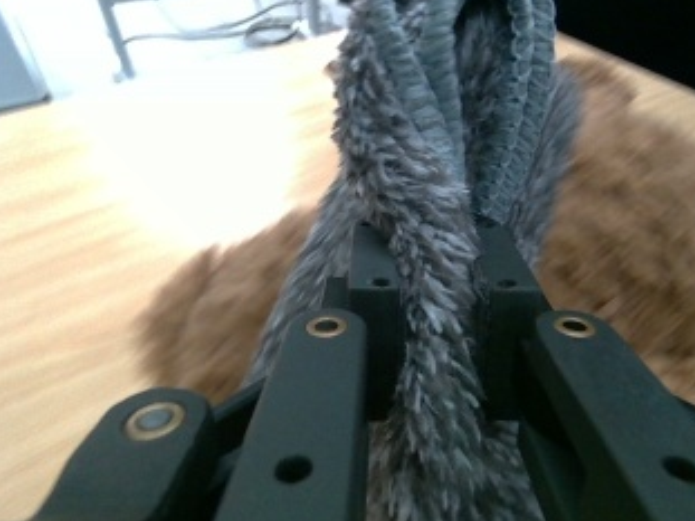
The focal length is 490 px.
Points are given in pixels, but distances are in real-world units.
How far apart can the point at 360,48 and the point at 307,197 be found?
0.24 meters

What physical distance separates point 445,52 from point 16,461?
0.24 meters

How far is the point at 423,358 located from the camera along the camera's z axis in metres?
0.08

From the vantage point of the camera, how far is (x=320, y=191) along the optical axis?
343 mm

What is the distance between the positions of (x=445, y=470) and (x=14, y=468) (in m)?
0.21

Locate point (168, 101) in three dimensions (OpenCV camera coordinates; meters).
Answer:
(-0.153, -0.137, 0.434)

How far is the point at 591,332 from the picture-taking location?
2.81 inches

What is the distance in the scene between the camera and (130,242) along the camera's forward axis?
0.31 metres

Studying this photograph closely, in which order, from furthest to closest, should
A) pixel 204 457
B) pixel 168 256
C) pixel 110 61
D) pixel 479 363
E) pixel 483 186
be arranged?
1. pixel 110 61
2. pixel 168 256
3. pixel 483 186
4. pixel 479 363
5. pixel 204 457

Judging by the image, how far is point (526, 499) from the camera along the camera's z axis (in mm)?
78

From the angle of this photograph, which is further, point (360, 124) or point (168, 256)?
point (168, 256)

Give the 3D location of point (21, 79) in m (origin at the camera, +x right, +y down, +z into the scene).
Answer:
(-1.033, -0.577, 1.644)

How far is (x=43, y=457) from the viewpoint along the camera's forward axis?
219 millimetres

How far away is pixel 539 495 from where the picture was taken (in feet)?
0.22

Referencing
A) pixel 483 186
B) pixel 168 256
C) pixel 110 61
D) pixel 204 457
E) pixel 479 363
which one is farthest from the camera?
pixel 110 61

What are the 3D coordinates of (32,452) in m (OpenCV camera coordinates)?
(-0.135, 0.083, 0.221)

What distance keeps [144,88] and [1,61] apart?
150.8 cm

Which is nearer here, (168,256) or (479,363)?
(479,363)

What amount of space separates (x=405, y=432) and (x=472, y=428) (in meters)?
0.01

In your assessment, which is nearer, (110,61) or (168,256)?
(168,256)

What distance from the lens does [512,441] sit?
8.1cm

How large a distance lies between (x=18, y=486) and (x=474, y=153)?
0.23m

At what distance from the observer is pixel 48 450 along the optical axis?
0.726 ft
